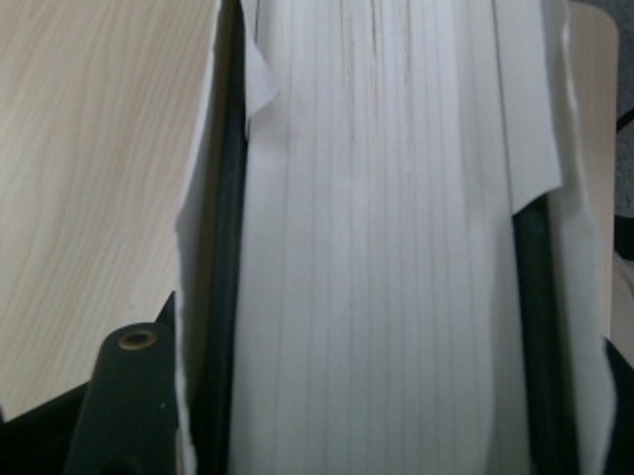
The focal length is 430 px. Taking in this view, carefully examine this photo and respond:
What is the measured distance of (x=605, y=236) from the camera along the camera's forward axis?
0.933 ft

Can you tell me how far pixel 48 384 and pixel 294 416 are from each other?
0.232 meters

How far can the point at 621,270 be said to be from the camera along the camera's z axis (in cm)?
36.0

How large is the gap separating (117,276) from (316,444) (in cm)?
22.6

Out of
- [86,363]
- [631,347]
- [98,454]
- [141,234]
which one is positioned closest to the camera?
[98,454]

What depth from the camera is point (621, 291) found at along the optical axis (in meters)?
0.339

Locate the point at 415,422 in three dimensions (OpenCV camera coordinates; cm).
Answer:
(1.5, 2.9, 6.8)

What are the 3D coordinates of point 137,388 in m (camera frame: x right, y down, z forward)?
(-0.027, 0.023, 0.062)

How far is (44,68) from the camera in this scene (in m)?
0.296

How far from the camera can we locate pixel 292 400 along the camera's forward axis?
0.219ft

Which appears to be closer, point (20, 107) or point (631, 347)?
point (20, 107)

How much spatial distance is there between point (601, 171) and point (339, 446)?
12.11 inches

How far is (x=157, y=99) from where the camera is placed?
0.294 metres

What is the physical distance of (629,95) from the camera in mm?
1192

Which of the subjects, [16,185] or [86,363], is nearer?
[86,363]

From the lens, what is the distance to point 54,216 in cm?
26.5

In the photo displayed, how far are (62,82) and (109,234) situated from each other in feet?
0.405

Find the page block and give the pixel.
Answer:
(375, 246)
